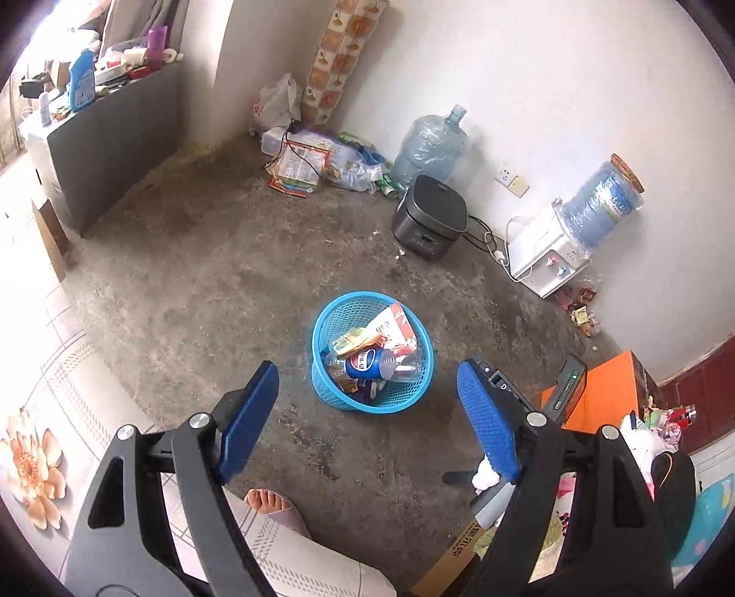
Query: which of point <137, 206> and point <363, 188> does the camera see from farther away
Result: point <363, 188>
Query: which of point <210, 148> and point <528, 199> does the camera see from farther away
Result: point <528, 199>
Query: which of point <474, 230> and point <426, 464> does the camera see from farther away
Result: point <474, 230>
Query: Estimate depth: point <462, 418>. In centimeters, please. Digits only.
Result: 75.1
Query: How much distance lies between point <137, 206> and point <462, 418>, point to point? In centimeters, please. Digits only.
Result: 125.5
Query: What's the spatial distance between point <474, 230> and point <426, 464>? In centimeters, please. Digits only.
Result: 109.7
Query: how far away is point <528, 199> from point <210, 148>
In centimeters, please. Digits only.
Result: 149.4
